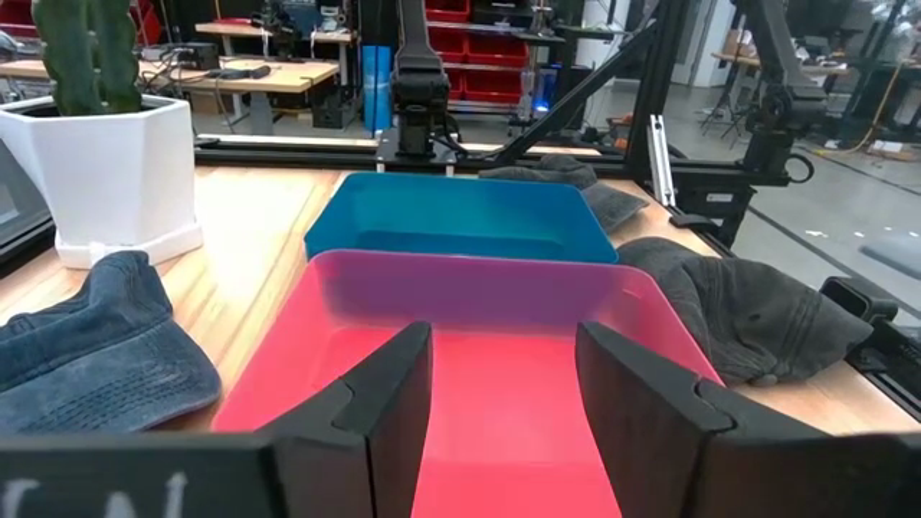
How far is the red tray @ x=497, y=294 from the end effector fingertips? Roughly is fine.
Approximately 10 in
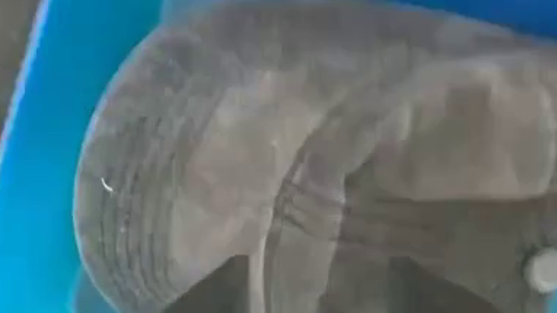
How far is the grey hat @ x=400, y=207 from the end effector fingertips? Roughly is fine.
Approximately 2 in
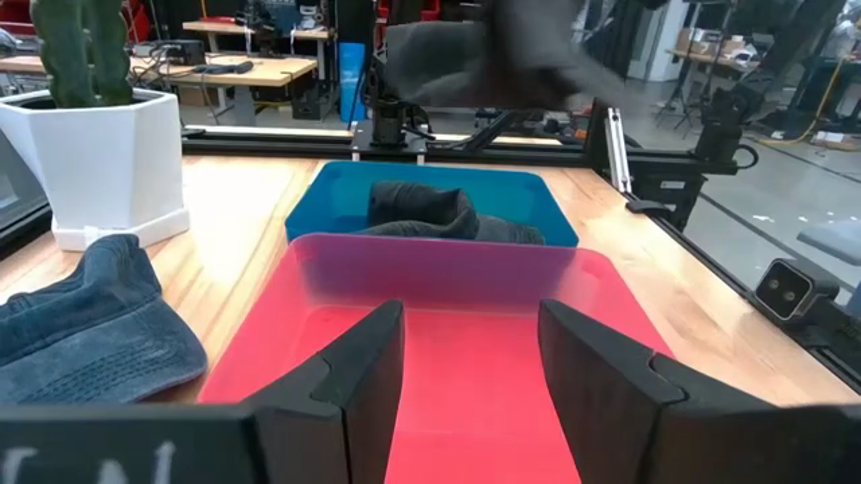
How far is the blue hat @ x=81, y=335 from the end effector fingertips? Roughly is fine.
Approximately 11 in
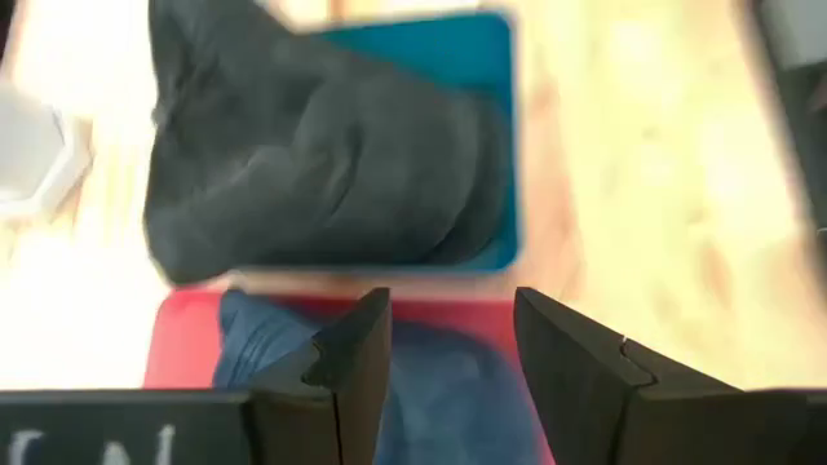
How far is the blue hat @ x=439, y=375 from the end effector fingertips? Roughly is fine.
Approximately 6 in
